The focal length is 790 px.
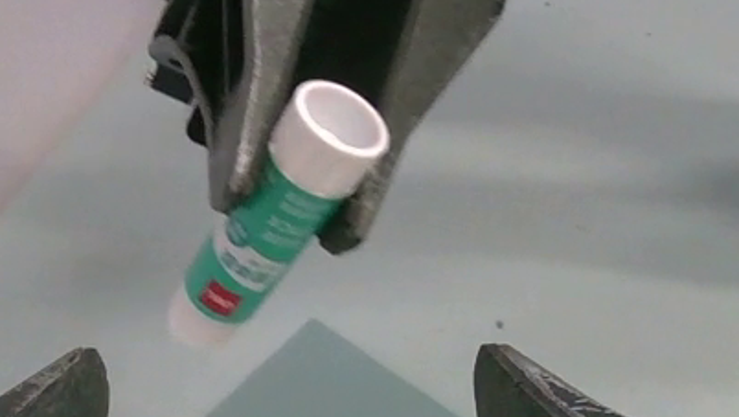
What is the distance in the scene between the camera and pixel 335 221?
17.3cm

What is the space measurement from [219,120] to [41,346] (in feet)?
1.48

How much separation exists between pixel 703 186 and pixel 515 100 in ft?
0.52

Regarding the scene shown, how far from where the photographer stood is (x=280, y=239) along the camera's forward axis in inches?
6.57

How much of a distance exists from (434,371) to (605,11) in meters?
0.34

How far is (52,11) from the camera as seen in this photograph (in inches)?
31.51

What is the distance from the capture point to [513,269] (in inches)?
18.80

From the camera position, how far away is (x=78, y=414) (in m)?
0.12

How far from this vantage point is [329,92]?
0.16 metres

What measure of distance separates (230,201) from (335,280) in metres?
0.36

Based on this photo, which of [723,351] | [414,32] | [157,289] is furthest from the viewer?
[157,289]

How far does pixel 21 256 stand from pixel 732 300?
0.55m

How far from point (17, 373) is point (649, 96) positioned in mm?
485

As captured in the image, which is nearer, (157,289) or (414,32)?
(414,32)

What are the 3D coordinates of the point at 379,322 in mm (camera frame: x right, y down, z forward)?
(5, 70, 480)

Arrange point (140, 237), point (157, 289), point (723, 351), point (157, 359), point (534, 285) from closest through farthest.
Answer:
point (723, 351) < point (534, 285) < point (157, 359) < point (157, 289) < point (140, 237)

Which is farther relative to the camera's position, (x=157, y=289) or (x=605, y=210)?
(x=157, y=289)

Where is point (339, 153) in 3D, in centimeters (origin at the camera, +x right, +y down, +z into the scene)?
(-0.6, -1.0, 15.2)

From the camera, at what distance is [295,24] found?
170 millimetres

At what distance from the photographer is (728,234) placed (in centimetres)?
44.6

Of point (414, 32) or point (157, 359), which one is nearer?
point (414, 32)

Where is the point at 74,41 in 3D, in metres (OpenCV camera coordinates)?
(-0.314, -0.177, 0.827)

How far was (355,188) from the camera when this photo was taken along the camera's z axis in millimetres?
163
